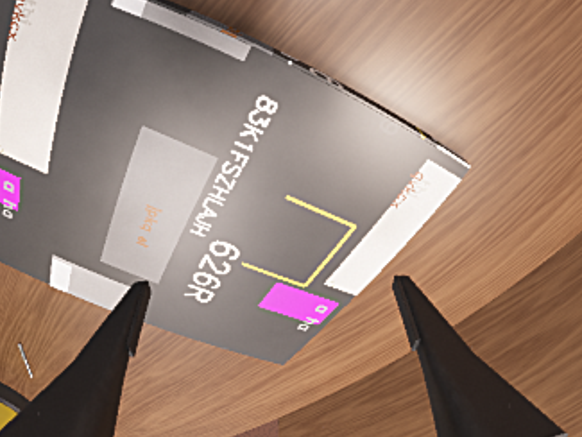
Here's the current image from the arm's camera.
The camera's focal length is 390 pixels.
Would you say the surface at x=414, y=34 or the surface at x=213, y=210 is farther from the camera? The surface at x=213, y=210.
Of the book @ x=156, y=153 and the surface at x=43, y=334, which lies nearer to the camera? The book @ x=156, y=153.
How far is the surface at x=308, y=59 from where the picture was taken in mm? No need to be exact. ~135 mm.
How far is the surface at x=410, y=181 from me, looking through this camera in mm? No need to be exact. ~158 mm.
In this picture, how far from the camera is the surface at x=443, y=240 in mm? No need to be exact. ~192 mm.
